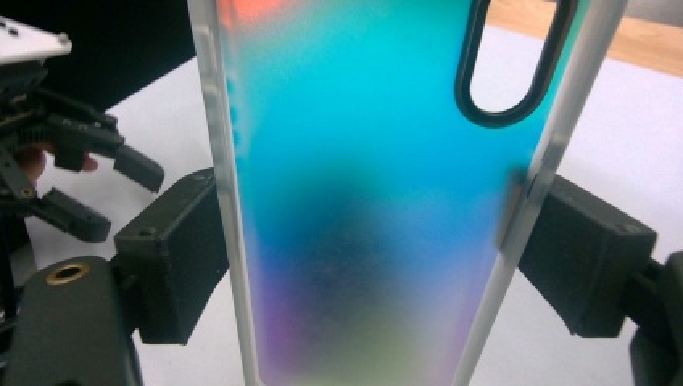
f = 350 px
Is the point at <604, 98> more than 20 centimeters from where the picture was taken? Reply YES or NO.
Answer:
YES
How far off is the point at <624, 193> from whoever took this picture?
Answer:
23.4 centimeters
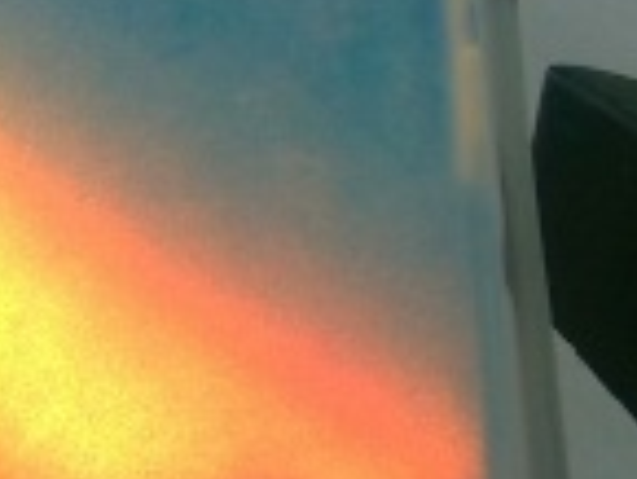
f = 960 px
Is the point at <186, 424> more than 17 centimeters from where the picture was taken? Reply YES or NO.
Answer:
NO
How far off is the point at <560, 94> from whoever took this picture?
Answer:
9.7 centimeters
